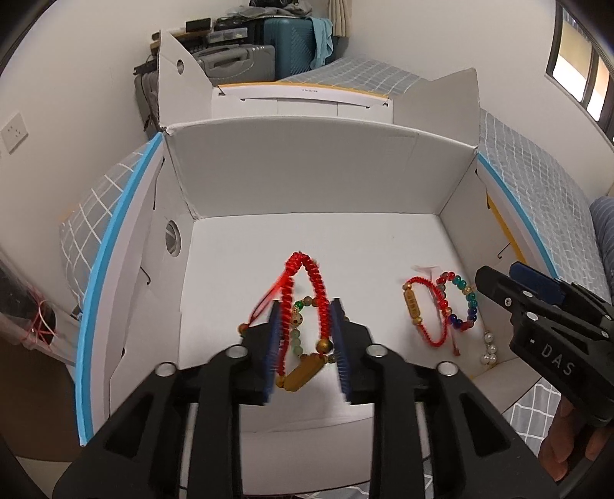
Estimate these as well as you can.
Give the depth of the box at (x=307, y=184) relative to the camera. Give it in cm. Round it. 24 centimetres
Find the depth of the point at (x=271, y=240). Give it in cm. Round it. 25 centimetres
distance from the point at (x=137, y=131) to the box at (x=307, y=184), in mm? 755 millimetres
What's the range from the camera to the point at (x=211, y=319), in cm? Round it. 19 centimetres
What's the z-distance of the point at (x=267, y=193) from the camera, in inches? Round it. 9 inches
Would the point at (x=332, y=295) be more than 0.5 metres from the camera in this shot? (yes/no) no
